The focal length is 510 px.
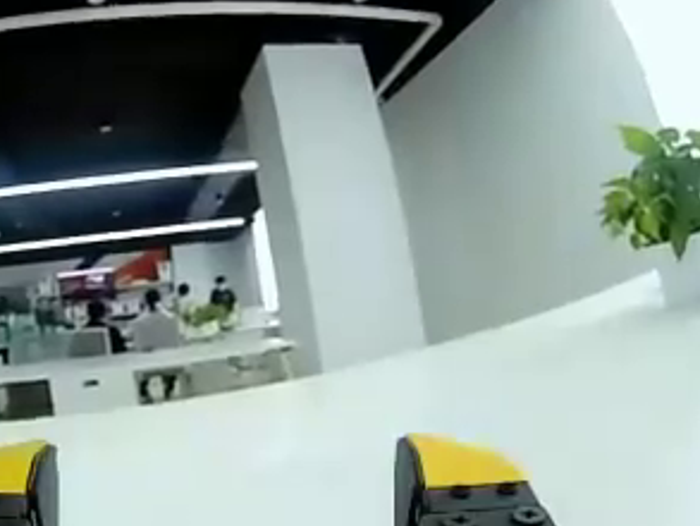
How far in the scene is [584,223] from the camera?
245.2 centimetres

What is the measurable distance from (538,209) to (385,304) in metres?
1.035

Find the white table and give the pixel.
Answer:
[619, 378]

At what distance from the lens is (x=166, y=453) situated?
24.13 inches

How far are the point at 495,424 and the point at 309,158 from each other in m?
2.502

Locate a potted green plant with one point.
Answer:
[674, 197]

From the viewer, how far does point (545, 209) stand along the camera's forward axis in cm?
267.5

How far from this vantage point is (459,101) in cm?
318.3

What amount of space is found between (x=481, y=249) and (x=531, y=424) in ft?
9.066

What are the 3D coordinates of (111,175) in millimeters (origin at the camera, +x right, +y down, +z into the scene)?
(-2086, -760, 4052)

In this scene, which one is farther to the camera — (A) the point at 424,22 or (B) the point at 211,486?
(A) the point at 424,22

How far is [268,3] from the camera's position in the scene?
98.46 inches

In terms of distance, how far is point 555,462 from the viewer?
382mm

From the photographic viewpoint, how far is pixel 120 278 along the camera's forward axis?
4.099m

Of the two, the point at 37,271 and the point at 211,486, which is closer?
the point at 211,486

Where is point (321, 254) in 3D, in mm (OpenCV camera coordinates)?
(-161, -46, 2846)

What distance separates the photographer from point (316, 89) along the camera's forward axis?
295.5cm

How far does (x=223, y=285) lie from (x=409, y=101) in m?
2.259

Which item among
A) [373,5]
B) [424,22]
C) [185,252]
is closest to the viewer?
[373,5]
